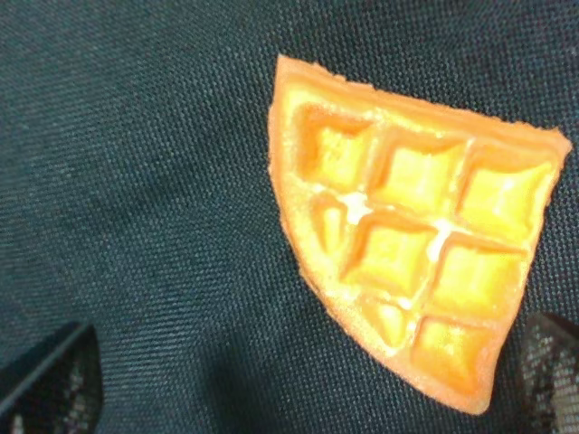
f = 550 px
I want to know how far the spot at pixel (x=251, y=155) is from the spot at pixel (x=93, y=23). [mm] 63 millimetres
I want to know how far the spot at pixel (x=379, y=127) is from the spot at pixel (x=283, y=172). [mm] 27 millimetres
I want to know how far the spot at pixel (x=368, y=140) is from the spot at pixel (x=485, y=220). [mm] 38 millimetres
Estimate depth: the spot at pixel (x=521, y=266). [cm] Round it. 14 centimetres
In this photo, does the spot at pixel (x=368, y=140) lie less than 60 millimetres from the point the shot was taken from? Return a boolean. false
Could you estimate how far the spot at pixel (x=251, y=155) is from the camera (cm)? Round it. 18 centimetres
